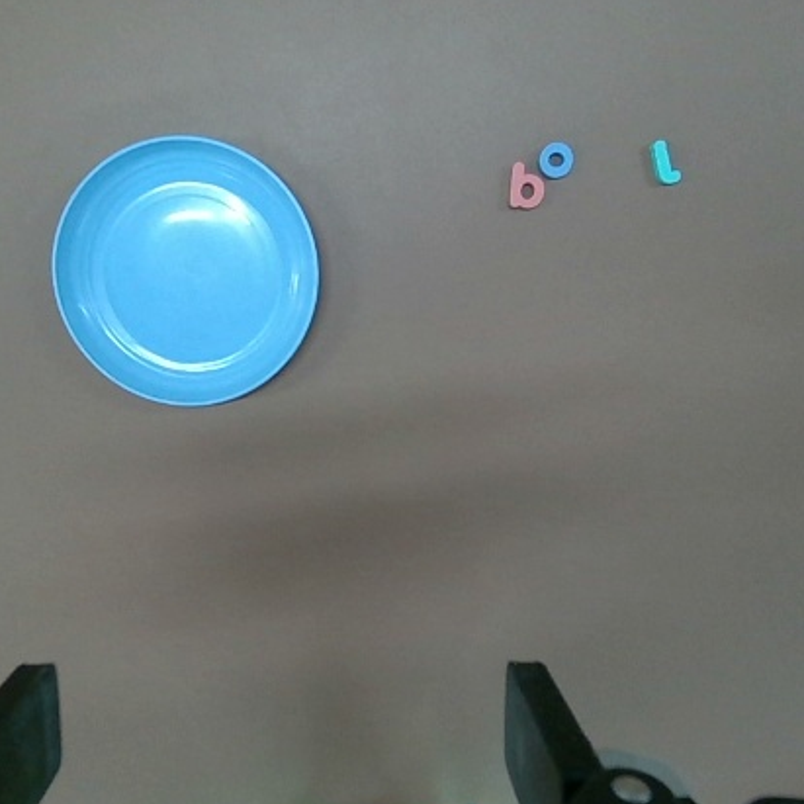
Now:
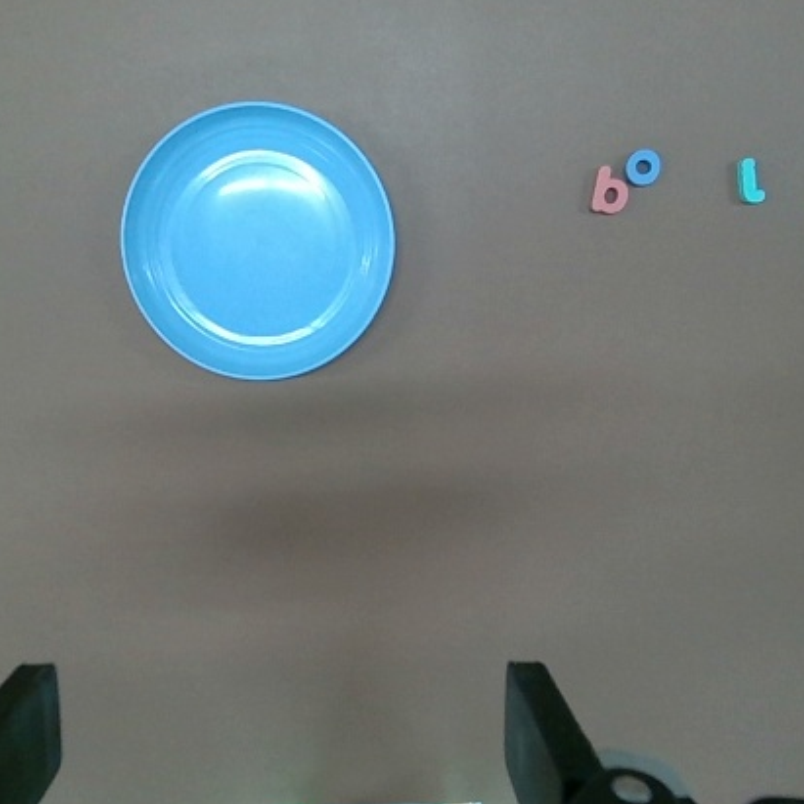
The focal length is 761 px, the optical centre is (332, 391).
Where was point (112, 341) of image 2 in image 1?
[58, 380]
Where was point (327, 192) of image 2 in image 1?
[250, 215]
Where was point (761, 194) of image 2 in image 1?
[677, 174]
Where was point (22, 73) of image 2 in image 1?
out of view
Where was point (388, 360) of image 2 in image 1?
[328, 374]
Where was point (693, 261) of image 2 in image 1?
[618, 246]
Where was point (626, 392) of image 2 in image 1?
[568, 382]
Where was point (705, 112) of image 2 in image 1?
[611, 99]
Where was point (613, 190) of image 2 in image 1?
[529, 185]
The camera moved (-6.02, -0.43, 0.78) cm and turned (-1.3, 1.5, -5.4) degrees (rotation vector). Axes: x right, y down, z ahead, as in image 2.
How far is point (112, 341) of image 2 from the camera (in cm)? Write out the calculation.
In image 1: (58, 380)
Lens distortion: small
Corrected for the turn = (58, 380) rotated by (1.3, -1.5, 5.4) degrees = (38, 336)
Parallax in x = 38 − 112 = -74 px
Pixels from centre = 38 − 332 = -294 px
Depth = (focal length × move right − pixels from centre × move ahead) ÷ parallax = (761 × (-6.02) − (-294) × 0.78) ÷ (-74) = (-4581.22 − (-229.32)) ÷ (-74) = -4351.9 ÷ (-74) = 58.8 cm
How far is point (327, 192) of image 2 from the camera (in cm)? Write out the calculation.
In image 1: (250, 215)
Lens distortion: small
Corrected for the turn = (250, 215) rotated by (1.3, -1.5, 5.4) degrees = (247, 188)
Parallax in x = 247 − 327 = -80 px
Pixels from centre = 247 − 332 = -85 px
Depth = (focal length × move right − pixels from centre × move ahead) ÷ parallax = (761 × (-6.02) − (-85) × 0.78) ÷ (-80) = (-4581.22 − (-66.3)) ÷ (-80) = -4514.92 ÷ (-80) = 56.4 cm
